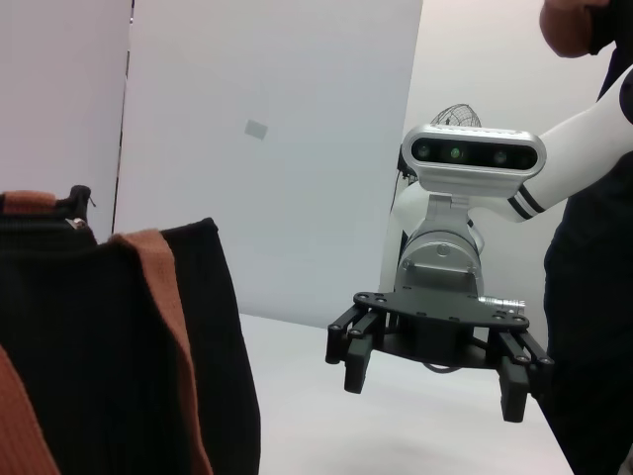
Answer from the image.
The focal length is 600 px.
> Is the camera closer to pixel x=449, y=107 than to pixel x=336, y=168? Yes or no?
No
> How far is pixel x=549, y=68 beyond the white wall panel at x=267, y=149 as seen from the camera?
890 millimetres
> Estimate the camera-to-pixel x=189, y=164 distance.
857 millimetres
